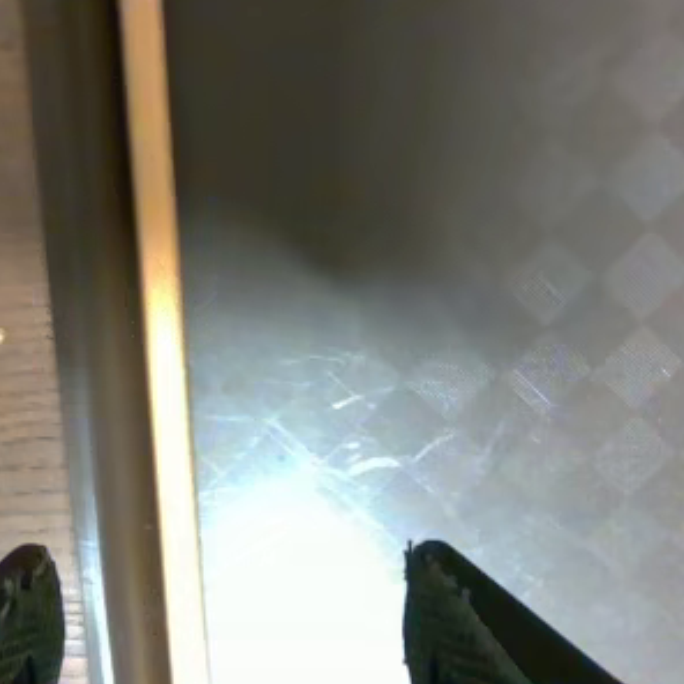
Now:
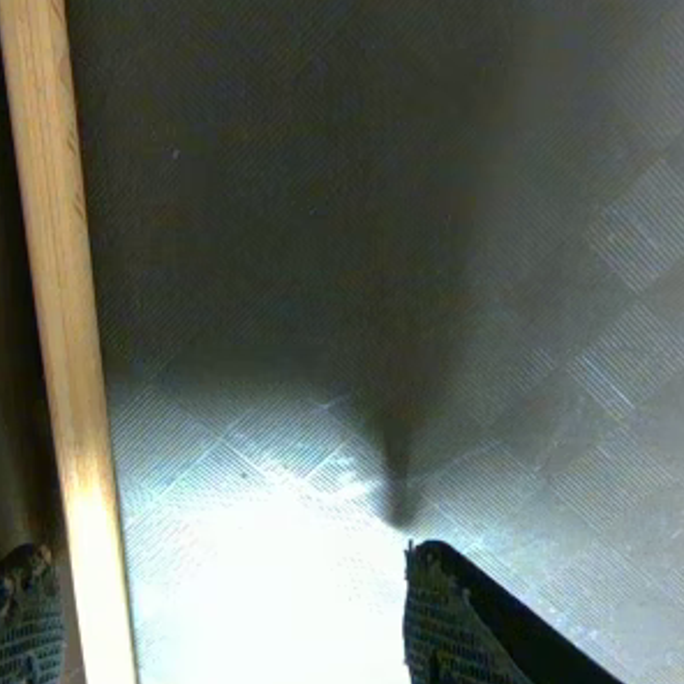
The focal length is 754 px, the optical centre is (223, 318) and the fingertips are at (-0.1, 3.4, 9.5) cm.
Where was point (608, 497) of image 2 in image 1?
[542, 473]
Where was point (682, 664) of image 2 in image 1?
[610, 608]
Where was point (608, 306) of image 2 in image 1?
[527, 333]
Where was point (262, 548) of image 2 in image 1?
[294, 514]
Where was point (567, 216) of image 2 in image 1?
[492, 271]
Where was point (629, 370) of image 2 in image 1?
[546, 378]
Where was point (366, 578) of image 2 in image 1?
[369, 537]
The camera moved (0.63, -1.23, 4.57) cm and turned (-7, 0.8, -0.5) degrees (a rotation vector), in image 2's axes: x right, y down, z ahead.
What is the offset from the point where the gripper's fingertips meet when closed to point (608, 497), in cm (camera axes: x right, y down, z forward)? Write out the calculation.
Same point in image 1: (542, 473)
Lens distortion: small
Corrected for the turn = (542, 473) rotated by (7, -0.8, 0.5) degrees = (523, 381)
Shift in y = 381 - 497 = -116 px
Pixels from centre = 381 - 318 = 63 px
Depth = (focal length * move down - pixels from centre * move ahead) / shift = (754 * (-1.23) - 63 * 4.57) / (-116) = (-927.42 - 287.91) / (-116) = -1215.33 / (-116) = 10.5 cm
Right of the camera = (x - centre x) * depth / focal length = (608 - 223) * 10.5 / 754 = 5.4 cm
Down from the camera = (y - centre y) * depth / focal length = (497 - 318) * 10.5 / 754 = 2.5 cm
From the fingertips = (right, down, depth) - fingertips = (5.4, 2.5, 10.5) - (-0.1, 3.4, 9.5) = (5.5, -0.9, 1.0) cm
If I closed now, would that point be between the fingertips? no
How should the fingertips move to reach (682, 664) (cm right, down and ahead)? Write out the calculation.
Same point in image 1: (610, 608)
Lens distortion: small
Corrected for the turn = (610, 608) rotated by (7, -0.8, 0.5) degrees = (580, 508)
Shift in y = 508 - 664 = -156 px
Pixels from centre = 508 - 318 = 190 px
Depth = (focal length * move down - pixels from centre * move ahead) / shift = (754 * (-1.23) - 190 * 4.57) / (-156) = (-927.42 - 868.3) / (-156) = -1795.72 / (-156) = 11.5 cm
Right of the camera: about 7.1 cm
Down from the camera: about 5.4 cm
From the fingertips = (right, down, depth) - fingertips = (7.1, 5.4, 11.5) - (-0.1, 3.4, 9.5) = (7.2, 2.0, 2.0) cm
If I closed now, would that point be between the fingertips? no
